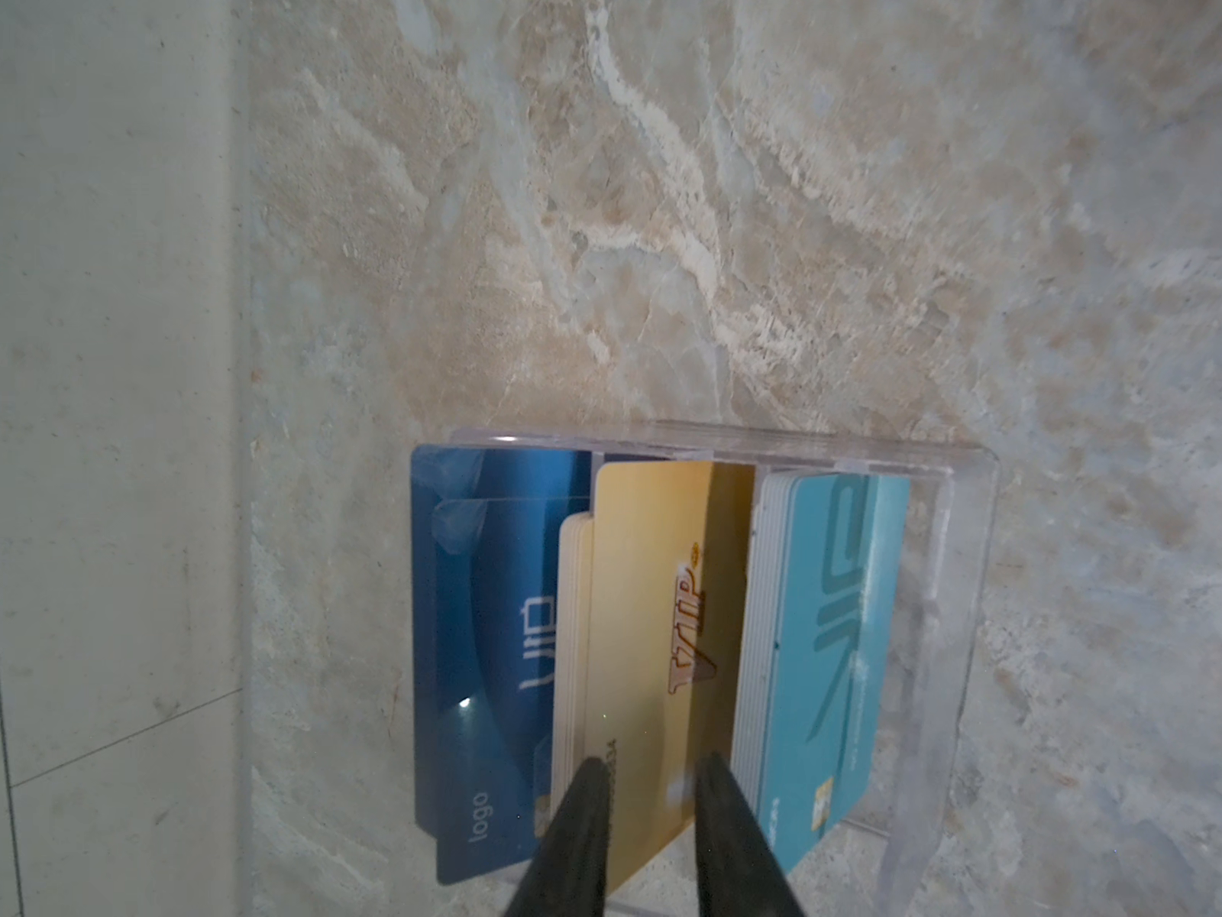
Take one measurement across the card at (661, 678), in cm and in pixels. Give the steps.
Physical size ≈ 8.7 cm
Edges: (651, 857), (675, 462)
Size in pixels = √((675 − 651)² + (857 − 462)²) = 396 px
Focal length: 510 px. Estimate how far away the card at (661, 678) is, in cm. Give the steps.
Distance = focal length × physical size ÷ size in pixels = 510 × 8.7 ÷ 396 = 11.2 cm
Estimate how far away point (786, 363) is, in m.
0.14
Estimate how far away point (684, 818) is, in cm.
12.6
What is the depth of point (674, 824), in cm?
12.4
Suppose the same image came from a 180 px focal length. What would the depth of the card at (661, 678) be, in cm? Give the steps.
Distance = focal length × physical size ÷ size in pixels = 180 × 8.7 ÷ 396 = 4.0 cm
